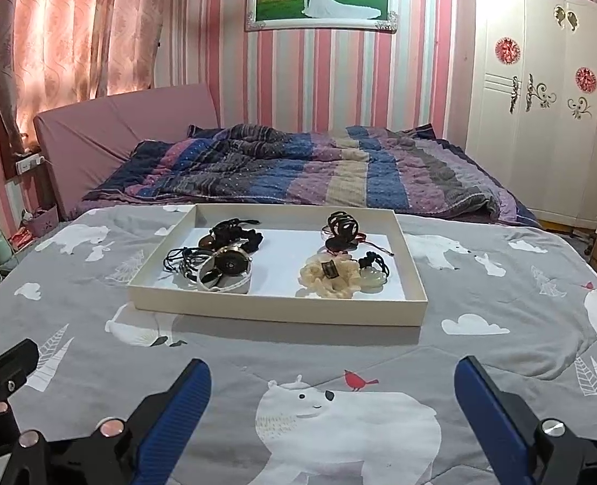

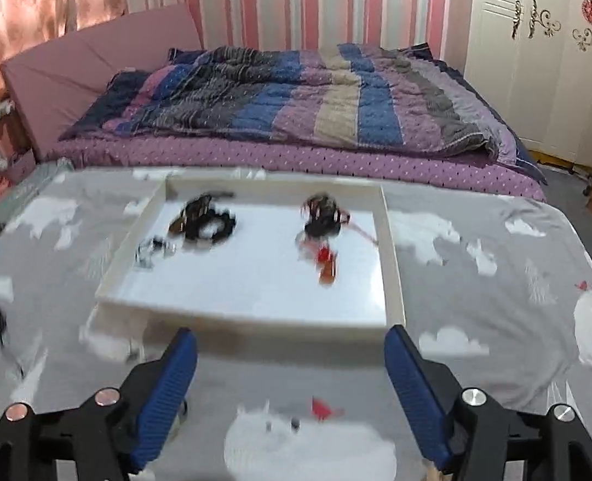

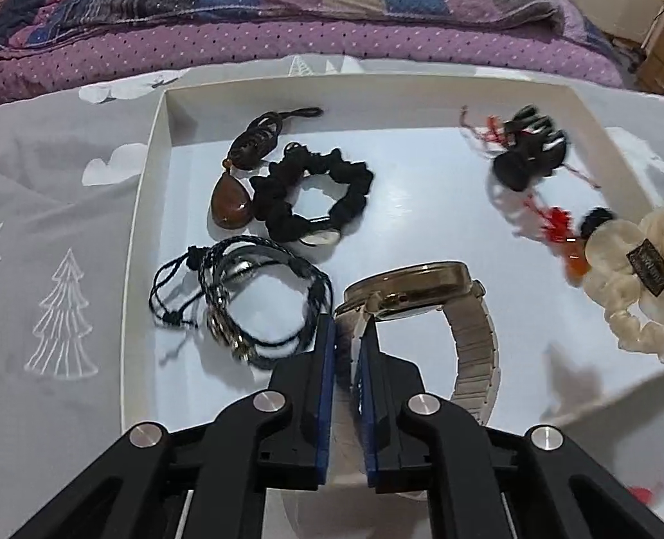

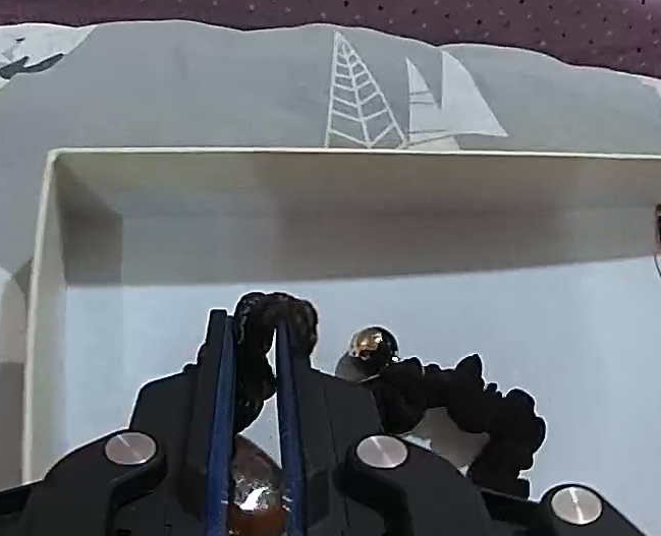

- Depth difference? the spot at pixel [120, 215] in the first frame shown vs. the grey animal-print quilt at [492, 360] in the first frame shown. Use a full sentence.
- How much farther the spot at pixel [120, 215] in the first frame shown is than the grey animal-print quilt at [492, 360] in the first frame shown from the camera: 0.32 m.
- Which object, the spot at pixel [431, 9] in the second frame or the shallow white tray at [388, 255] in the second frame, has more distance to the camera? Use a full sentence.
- Of the spot at pixel [431, 9] in the second frame and the shallow white tray at [388, 255] in the second frame, the more remote from the camera is the spot at pixel [431, 9] in the second frame.
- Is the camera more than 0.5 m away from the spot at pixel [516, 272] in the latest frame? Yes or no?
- no
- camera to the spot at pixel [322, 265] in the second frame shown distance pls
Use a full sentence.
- Along the camera's viewing axis, the spot at pixel [322, 265] in the second frame shown is 0.40 m out.
